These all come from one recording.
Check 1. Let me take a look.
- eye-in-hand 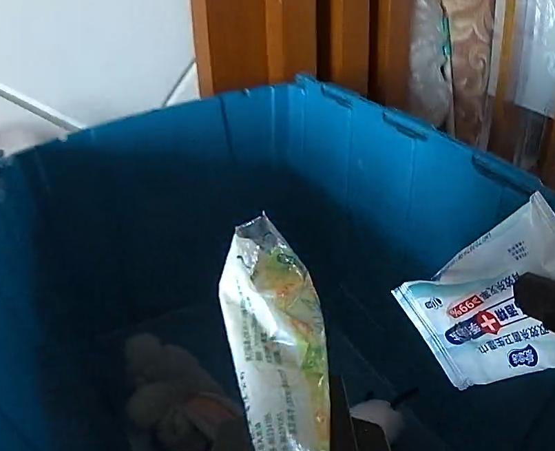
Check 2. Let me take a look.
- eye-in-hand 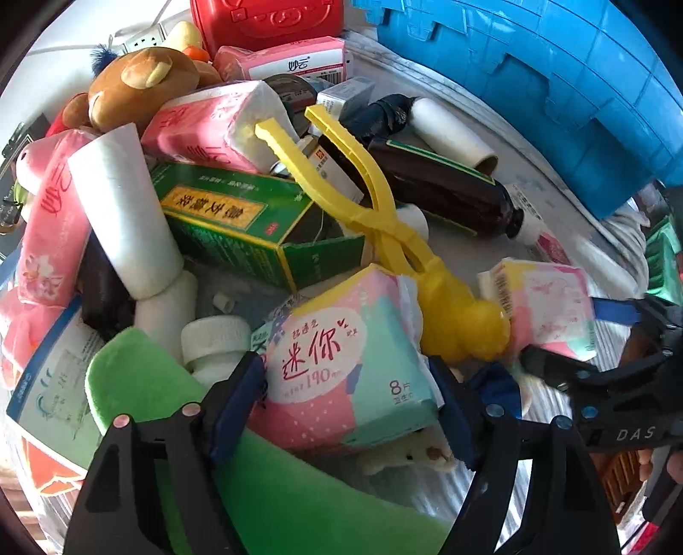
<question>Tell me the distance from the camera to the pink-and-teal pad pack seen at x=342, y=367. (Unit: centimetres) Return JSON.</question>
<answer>{"estimate_cm": 9.4}</answer>
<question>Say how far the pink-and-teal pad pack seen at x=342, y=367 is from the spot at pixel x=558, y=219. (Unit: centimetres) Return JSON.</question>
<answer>{"estimate_cm": 27.5}</answer>
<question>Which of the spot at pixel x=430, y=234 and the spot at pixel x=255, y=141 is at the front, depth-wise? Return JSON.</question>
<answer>{"estimate": "spot at pixel x=255, y=141"}</answer>
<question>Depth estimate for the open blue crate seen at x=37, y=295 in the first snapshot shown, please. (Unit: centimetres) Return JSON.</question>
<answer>{"estimate_cm": 33.4}</answer>
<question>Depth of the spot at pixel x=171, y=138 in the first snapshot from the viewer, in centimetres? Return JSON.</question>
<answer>{"estimate_cm": 49.4}</answer>
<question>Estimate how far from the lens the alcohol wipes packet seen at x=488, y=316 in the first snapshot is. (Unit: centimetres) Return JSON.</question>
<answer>{"estimate_cm": 17.9}</answer>
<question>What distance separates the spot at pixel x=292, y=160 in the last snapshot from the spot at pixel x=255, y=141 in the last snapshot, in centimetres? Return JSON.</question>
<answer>{"estimate_cm": 3.1}</answer>
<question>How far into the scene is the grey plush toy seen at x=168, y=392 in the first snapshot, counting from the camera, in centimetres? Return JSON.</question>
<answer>{"estimate_cm": 40.7}</answer>
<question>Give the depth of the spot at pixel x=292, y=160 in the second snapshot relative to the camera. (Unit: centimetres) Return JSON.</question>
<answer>{"estimate_cm": 12.8}</answer>
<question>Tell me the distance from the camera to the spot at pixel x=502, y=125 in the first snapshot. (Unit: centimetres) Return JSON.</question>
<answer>{"estimate_cm": 117.4}</answer>
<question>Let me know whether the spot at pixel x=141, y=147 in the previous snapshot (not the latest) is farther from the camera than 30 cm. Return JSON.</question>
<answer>{"estimate": true}</answer>
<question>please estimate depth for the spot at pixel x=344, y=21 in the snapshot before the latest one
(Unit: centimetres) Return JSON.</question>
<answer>{"estimate_cm": 74.3}</answer>
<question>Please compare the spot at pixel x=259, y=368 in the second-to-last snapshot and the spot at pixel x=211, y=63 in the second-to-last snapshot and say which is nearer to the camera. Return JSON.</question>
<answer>{"estimate": "spot at pixel x=259, y=368 in the second-to-last snapshot"}</answer>
